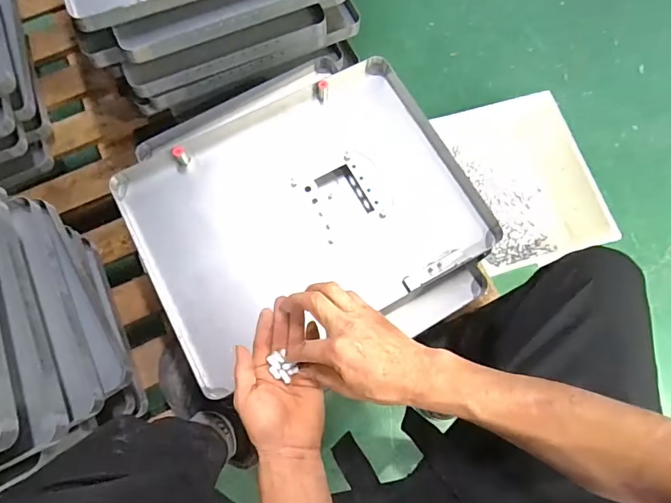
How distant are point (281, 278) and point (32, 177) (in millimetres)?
618

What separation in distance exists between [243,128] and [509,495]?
1.919ft

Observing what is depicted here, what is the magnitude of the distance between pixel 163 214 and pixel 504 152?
0.740 metres

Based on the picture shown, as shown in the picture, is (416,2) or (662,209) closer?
(662,209)

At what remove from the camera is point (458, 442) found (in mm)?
464

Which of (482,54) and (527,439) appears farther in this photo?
(482,54)

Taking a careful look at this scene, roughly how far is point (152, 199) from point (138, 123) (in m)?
0.352

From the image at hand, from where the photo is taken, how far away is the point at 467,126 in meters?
1.025

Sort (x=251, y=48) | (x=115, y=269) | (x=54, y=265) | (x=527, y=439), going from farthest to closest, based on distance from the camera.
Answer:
(x=115, y=269), (x=251, y=48), (x=54, y=265), (x=527, y=439)

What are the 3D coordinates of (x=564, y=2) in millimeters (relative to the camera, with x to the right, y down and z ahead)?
(608, -666, 1212)

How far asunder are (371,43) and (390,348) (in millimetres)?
964

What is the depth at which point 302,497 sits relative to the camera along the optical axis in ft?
1.294

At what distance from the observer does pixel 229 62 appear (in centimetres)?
75.3

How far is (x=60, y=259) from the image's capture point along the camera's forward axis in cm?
66.7

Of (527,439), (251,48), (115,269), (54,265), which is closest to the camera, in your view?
(527,439)

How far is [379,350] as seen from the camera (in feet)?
1.332

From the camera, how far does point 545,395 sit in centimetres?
36.9

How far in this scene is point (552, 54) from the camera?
1162 millimetres

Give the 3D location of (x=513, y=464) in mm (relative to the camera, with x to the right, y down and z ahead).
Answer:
(169, 203, 431)

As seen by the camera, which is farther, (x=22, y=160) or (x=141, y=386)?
(x=22, y=160)

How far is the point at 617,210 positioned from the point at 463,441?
0.848m

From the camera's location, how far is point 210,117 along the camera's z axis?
71.8 cm

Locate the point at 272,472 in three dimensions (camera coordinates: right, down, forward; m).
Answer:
(-0.057, 0.201, 0.404)
